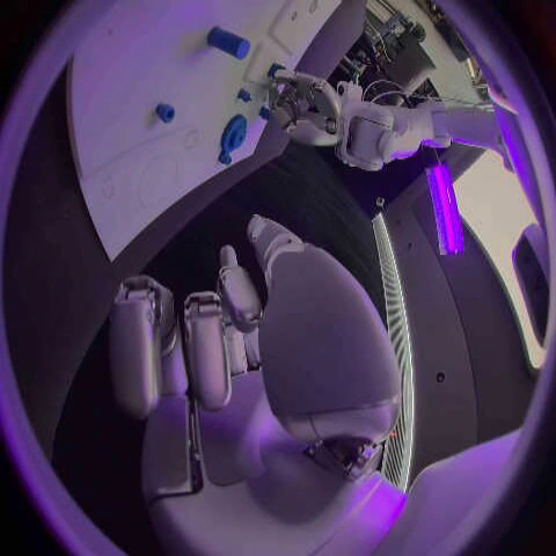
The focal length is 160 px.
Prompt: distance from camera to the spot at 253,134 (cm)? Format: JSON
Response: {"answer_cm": 30.7}

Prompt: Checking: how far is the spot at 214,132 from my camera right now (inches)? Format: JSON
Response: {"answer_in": 7.5}

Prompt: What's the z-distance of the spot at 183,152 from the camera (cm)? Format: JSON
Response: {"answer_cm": 16.2}

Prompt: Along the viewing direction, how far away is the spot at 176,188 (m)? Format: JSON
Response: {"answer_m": 0.197}

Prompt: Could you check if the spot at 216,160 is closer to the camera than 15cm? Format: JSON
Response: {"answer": false}

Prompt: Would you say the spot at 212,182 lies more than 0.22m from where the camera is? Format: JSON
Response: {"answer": true}

